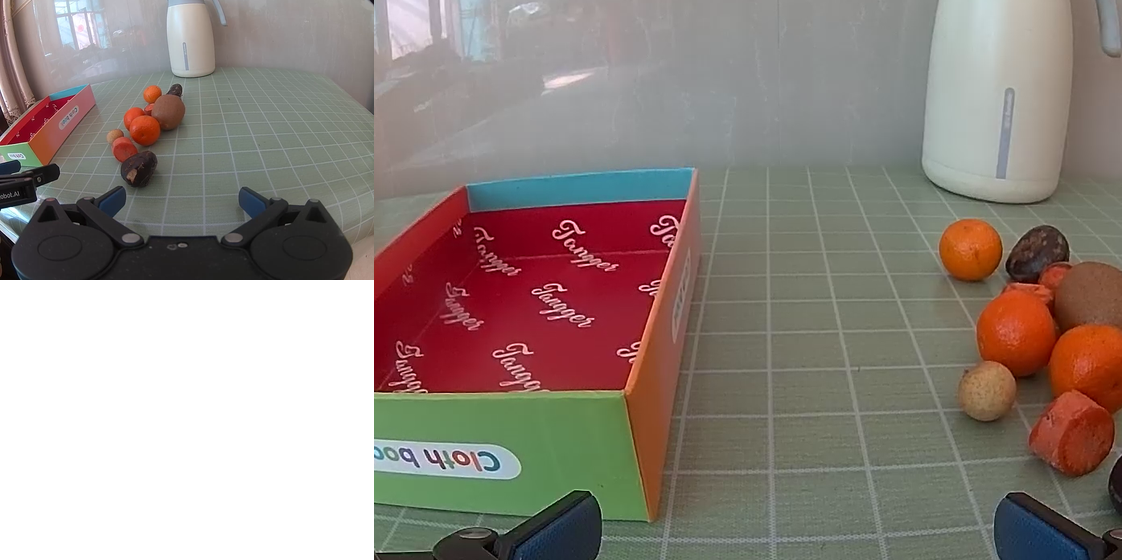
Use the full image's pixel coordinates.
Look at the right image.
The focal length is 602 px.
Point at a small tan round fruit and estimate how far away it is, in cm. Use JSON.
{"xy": [986, 391], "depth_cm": 24.0}
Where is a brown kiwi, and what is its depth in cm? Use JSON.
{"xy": [1101, 307], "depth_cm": 26.5}
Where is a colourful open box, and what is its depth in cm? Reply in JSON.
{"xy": [559, 425], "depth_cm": 17.2}
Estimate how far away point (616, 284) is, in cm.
35.3
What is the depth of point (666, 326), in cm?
23.9
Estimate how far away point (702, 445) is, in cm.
24.0
